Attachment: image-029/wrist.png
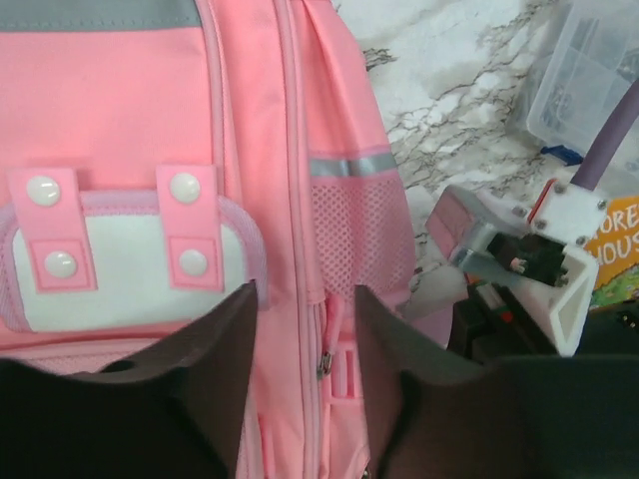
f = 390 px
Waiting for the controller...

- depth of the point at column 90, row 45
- 0.145 metres
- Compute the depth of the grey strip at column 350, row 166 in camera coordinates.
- 0.175 metres
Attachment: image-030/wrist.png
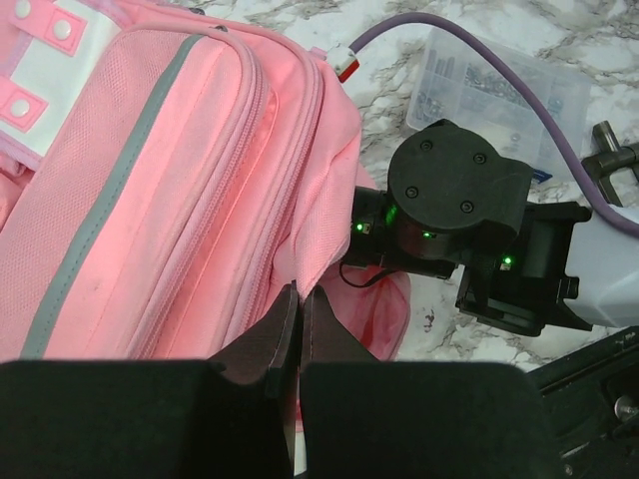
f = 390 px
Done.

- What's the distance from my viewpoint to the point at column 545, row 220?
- 0.226 metres
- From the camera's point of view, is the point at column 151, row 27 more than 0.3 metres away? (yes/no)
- no
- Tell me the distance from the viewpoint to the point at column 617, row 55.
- 0.528 metres
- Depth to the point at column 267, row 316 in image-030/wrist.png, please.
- 0.108 metres
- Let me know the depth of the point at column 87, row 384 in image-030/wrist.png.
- 0.032 metres
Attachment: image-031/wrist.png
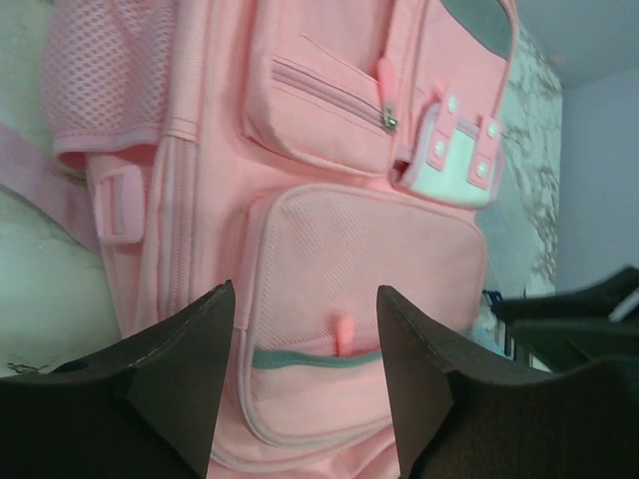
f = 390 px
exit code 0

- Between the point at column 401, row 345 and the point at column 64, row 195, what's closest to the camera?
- the point at column 401, row 345
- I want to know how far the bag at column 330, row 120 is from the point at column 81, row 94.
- 0.113 metres
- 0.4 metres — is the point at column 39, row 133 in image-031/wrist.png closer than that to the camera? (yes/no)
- yes
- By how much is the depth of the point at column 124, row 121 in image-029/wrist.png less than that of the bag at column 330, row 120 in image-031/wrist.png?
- 0.053 metres
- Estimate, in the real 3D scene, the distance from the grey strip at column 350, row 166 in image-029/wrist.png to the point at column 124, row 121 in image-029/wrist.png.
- 0.093 metres
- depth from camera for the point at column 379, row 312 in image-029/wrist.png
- 0.111 metres
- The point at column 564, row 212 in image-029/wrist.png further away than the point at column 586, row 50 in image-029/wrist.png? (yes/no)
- no
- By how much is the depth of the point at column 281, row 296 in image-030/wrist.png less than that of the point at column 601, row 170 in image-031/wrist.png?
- 0.658 metres
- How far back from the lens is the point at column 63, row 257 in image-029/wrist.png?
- 0.145 metres
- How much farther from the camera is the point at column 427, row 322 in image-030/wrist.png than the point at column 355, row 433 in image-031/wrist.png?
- 0.178 metres
